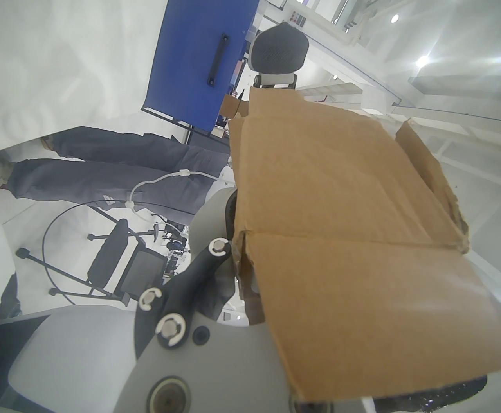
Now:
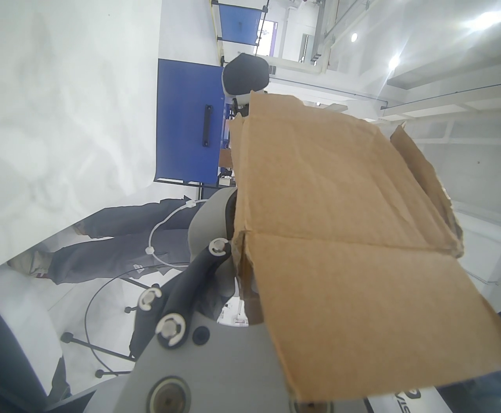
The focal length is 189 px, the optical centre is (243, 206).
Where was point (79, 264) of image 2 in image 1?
[43, 182]
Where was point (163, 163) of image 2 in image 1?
[156, 91]
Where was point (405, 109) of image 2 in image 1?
[414, 113]
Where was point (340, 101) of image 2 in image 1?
[358, 82]
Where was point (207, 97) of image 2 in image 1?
[226, 25]
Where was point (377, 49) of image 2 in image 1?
[412, 41]
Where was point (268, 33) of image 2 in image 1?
out of view
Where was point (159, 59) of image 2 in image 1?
out of view
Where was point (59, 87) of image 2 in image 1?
out of view
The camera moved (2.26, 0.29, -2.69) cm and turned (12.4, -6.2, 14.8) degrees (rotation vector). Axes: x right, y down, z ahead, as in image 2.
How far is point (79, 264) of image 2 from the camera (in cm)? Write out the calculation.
Same point in image 1: (43, 182)
Lens distortion: too large to triangulate
Depth by eye ≈ 82.0 cm
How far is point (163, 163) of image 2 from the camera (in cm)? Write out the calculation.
Same point in image 1: (156, 91)
Lens distortion: small
Without the rotation = (156, 91) rotated by (-12.4, 6.2, -14.8) degrees = (168, 164)
Parallax in x = 168 - 163 = 5 px, too small to triangulate
Depth by eye ≈ 65.7 cm
